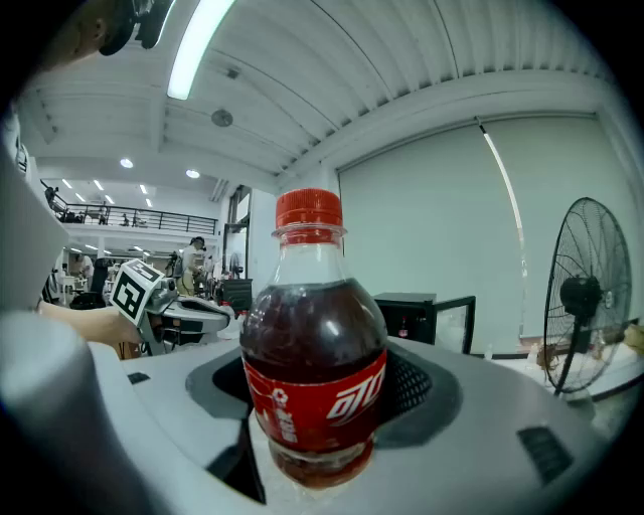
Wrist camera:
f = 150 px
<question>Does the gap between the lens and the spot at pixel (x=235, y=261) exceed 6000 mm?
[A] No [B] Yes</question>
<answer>A</answer>
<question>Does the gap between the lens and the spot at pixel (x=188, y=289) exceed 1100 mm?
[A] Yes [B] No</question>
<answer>A</answer>
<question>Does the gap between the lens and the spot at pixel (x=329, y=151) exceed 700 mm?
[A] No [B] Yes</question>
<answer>B</answer>
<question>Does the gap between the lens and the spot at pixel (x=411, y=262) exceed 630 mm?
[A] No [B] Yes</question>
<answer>B</answer>
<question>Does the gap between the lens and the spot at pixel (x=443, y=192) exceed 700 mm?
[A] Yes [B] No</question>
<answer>A</answer>
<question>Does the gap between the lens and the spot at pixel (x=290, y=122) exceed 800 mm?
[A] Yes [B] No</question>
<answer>A</answer>
